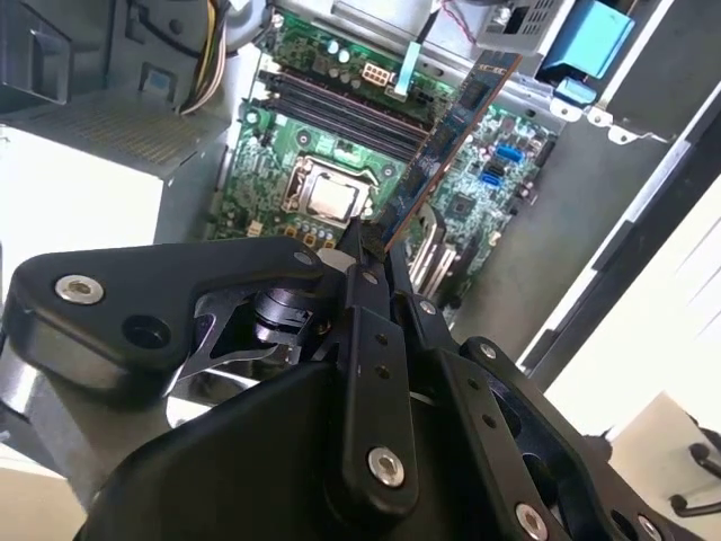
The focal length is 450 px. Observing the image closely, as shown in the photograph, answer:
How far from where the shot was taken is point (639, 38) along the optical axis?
20.3 cm

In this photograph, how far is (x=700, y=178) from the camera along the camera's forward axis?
22.2 cm

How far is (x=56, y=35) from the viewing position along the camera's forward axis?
0.661ft

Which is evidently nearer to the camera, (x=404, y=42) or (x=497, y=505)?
(x=497, y=505)

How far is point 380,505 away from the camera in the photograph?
0.060 metres

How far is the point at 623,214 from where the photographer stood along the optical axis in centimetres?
23.8

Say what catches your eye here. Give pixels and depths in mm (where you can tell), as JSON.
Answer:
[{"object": "green motherboard", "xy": [327, 147], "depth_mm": 366}, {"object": "ram", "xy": [452, 142]}]

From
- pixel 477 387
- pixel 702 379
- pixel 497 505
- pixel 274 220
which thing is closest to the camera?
pixel 497 505

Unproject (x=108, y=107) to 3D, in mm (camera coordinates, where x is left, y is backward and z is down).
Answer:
(167, -295, -108)

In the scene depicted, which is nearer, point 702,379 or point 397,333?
point 397,333

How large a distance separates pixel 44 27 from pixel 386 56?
0.720 ft

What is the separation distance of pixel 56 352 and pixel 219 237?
13.85 inches

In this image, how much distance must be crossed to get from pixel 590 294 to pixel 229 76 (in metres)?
0.301

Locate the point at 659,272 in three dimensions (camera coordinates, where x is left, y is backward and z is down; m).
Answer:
(-0.306, -0.450, 0.003)

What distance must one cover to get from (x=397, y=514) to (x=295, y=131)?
0.337m

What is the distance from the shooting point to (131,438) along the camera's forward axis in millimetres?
64

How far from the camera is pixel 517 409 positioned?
102 mm

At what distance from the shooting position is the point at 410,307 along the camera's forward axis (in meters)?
0.125
